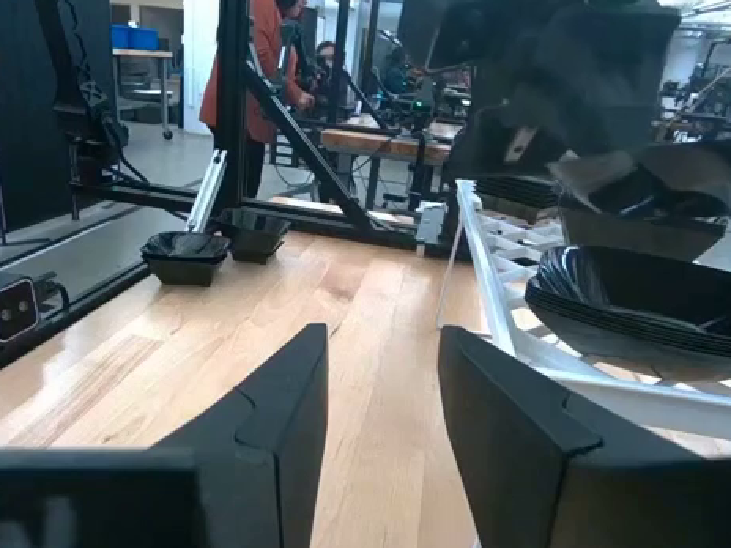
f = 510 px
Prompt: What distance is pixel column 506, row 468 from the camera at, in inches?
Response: The range from the camera to pixel column 506, row 468 is 3.0 in.

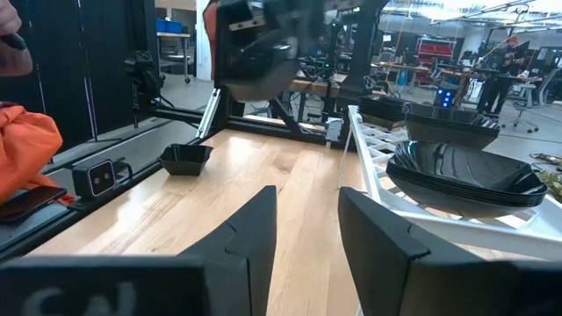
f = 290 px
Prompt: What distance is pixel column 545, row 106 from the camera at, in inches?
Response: The range from the camera to pixel column 545, row 106 is 156.9 in.

